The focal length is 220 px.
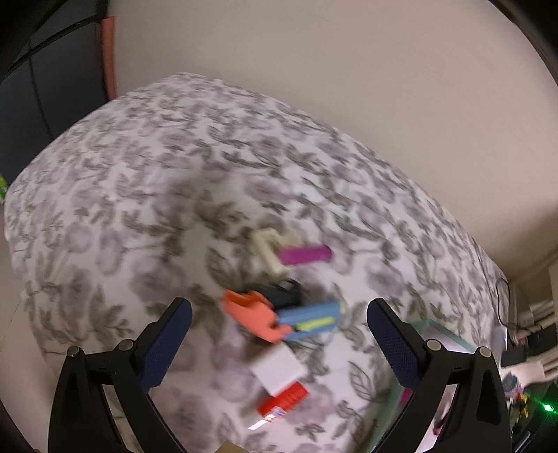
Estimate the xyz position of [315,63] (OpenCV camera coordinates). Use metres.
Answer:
(0.089, -0.417, 0.373)

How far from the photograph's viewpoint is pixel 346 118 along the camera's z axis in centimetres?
43.5

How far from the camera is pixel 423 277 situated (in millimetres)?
288

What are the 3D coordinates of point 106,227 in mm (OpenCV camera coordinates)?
(-235, -17, 224)

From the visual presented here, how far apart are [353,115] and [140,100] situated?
0.55m

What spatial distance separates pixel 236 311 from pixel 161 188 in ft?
0.70

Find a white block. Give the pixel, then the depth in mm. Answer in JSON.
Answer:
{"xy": [279, 366], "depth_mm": 175}

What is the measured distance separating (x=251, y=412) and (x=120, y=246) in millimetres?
246

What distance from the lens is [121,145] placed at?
301 millimetres

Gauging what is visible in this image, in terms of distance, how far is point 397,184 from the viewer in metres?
0.39

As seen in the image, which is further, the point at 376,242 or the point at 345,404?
the point at 376,242

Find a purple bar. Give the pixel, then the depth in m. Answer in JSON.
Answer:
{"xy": [303, 254], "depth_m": 0.237}

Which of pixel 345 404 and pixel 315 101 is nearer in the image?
pixel 345 404

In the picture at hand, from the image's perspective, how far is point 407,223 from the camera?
0.34m

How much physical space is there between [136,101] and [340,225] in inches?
23.36

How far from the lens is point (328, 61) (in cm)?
35.7

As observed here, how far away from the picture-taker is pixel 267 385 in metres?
0.16

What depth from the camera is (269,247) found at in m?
0.23

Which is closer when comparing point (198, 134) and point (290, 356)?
point (290, 356)
